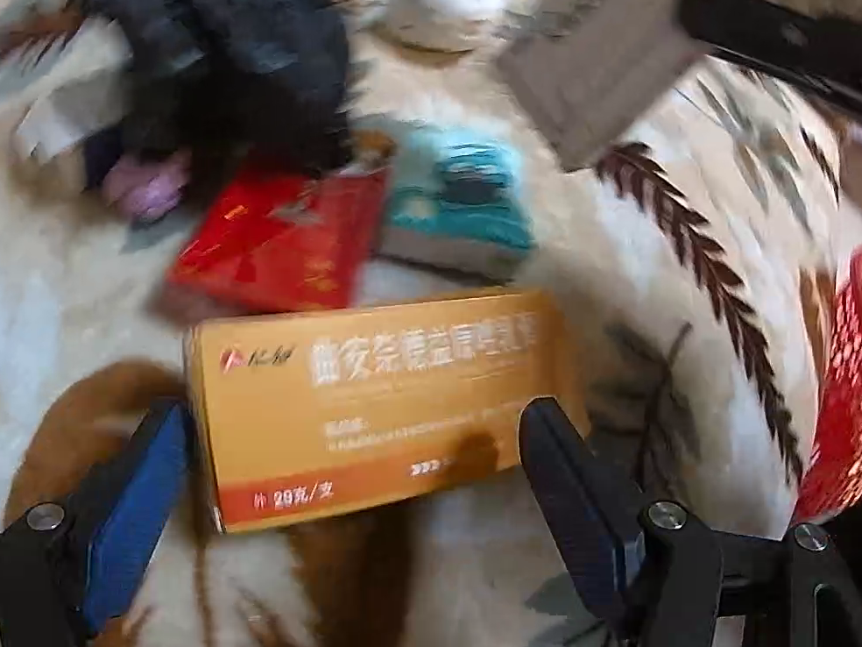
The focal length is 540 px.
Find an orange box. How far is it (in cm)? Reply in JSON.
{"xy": [383, 399], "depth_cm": 12.3}
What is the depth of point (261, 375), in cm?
11.5
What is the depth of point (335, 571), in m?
0.12
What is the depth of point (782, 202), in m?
0.30
